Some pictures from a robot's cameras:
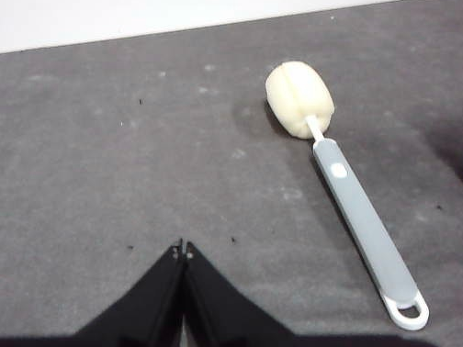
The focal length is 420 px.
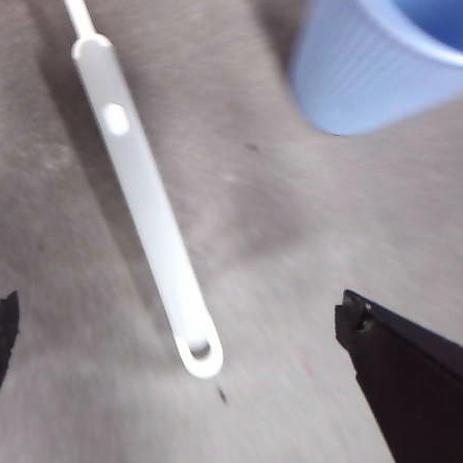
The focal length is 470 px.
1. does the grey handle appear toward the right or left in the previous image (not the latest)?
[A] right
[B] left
[A] right
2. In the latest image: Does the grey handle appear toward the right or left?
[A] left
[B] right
[A] left
